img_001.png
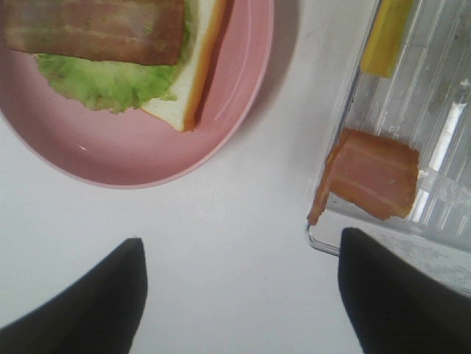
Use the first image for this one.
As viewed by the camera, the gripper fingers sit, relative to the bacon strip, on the left.
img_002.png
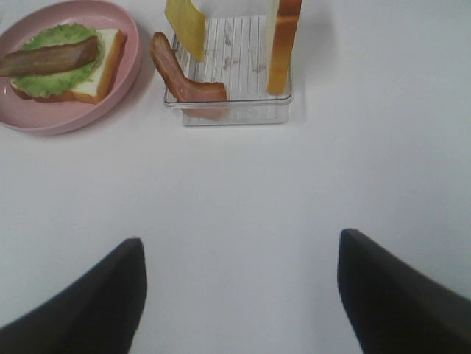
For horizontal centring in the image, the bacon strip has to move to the right.
